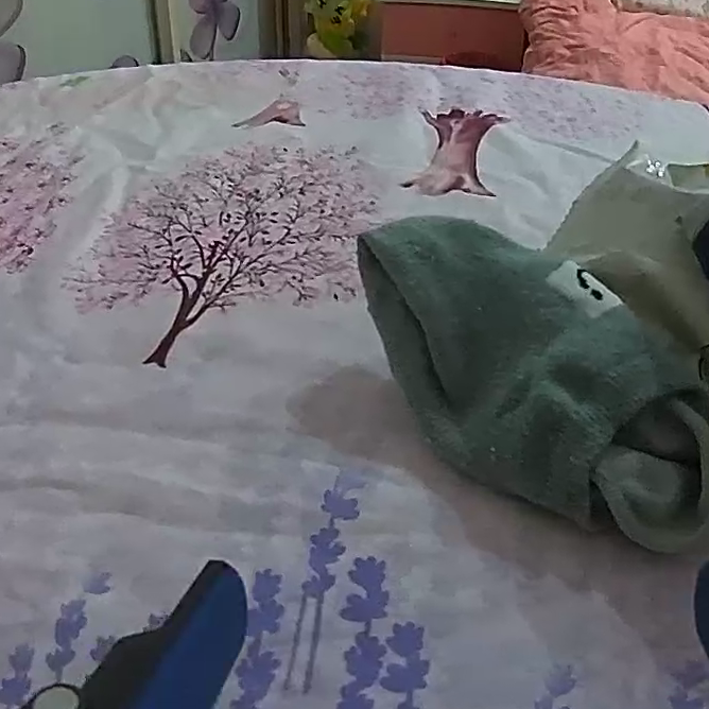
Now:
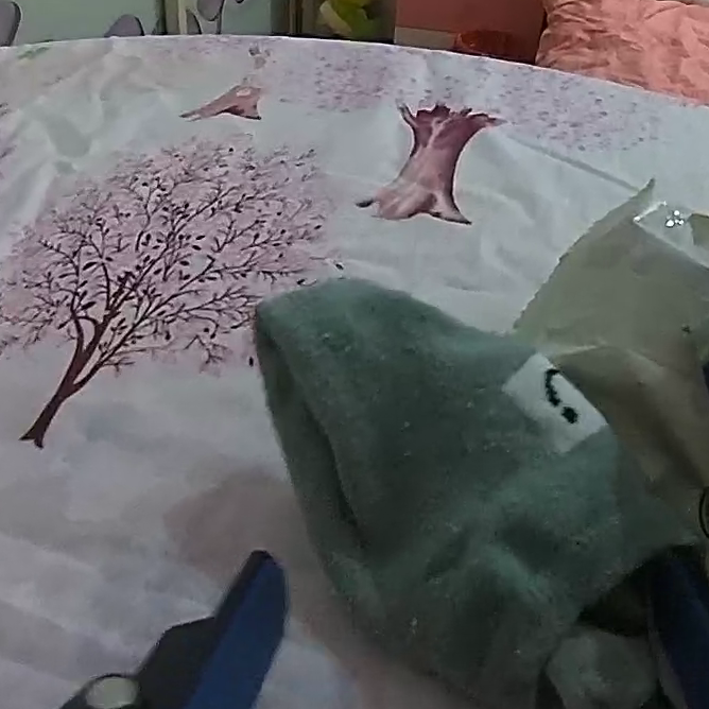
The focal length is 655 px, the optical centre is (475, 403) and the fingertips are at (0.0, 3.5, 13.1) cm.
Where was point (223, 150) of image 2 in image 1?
[278, 150]
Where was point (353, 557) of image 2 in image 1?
[440, 414]
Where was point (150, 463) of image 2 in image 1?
[263, 370]
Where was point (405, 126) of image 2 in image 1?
[429, 127]
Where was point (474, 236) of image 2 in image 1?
[500, 205]
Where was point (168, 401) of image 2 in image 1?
[271, 328]
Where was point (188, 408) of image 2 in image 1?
[290, 331]
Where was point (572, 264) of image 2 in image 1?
[582, 205]
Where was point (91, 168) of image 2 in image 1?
[163, 168]
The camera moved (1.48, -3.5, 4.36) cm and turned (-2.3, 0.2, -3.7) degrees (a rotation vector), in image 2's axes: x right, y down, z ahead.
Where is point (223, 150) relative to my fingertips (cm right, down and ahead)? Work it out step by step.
In image 1: (278, 150)
Lens distortion: too large to triangulate
Depth by eye ≈ 23.1 cm
Right of the camera ≈ -10.0 cm
Down from the camera ≈ -10.0 cm
Offset = (right, down, depth) - fingertips = (-10.0, -10.0, 23.1) - (0.0, 3.5, 13.1) = (-10.0, -13.5, 10.0) cm
Between the fingers? no
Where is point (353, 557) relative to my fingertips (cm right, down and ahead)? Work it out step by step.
In image 1: (440, 414)
Lens distortion: small
Without the rotation = (440, 414) rotated by (2.3, -0.2, 3.7) degrees = (438, 385)
Disparity in y = 385 - 557 = -172 px
Pixels from centre = 385 - 403 = -18 px
Depth = (focal length × move down - pixels from centre × move ahead) / disparity = (655 × (-3.5) - (-18) × 4.36) / (-172) = (-2292.5 - (-78.48)) / (-172) = -2214.02 / (-172) = 12.9 cm
Right of the camera = (x - centre x) × depth / focal length = (353 - 475) × 12.9 / 655 = -2.4 cm
Down from the camera = (y - centre y) × depth / focal length = (557 - 403) × 12.9 / 655 = 3.0 cm
Offset = (right, down, depth) - fingertips = (-2.4, 3.0, 12.9) - (0.0, 3.5, 13.1) = (-2.4, -0.5, -0.2) cm
Between the fingers? maybe
